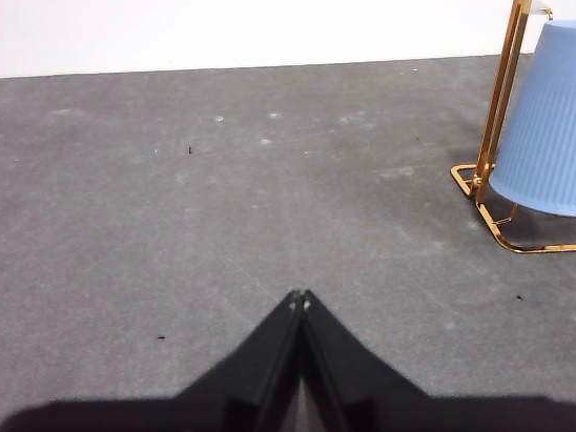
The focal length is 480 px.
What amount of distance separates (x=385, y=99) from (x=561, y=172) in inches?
12.86

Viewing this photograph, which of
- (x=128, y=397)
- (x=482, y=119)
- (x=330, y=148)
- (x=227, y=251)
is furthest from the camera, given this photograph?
(x=482, y=119)

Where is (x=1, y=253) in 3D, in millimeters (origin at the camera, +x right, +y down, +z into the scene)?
(-202, 27, 344)

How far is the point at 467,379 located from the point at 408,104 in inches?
15.55

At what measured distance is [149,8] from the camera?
651 millimetres

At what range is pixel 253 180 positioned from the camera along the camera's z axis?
42.7 centimetres

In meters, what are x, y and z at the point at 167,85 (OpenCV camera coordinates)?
(-0.160, -0.174, 0.640)

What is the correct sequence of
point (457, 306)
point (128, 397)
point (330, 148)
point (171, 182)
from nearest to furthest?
point (128, 397) < point (457, 306) < point (171, 182) < point (330, 148)

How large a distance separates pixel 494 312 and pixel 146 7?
1.929ft

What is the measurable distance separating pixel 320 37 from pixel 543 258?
484mm

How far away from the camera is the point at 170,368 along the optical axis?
0.26m

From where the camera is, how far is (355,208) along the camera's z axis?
38.7 cm

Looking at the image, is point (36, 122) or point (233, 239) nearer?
point (233, 239)

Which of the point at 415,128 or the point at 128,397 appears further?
the point at 415,128

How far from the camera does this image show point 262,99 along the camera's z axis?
593 millimetres

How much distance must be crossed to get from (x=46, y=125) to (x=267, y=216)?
1.004 ft

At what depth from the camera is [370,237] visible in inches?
13.92

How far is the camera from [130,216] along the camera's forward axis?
38.2 cm

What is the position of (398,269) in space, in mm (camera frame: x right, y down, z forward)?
(76, 37, 323)

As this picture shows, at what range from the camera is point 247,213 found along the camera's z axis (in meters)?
0.38

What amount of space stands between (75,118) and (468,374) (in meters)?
0.49

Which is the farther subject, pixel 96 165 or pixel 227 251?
pixel 96 165

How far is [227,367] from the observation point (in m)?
0.09
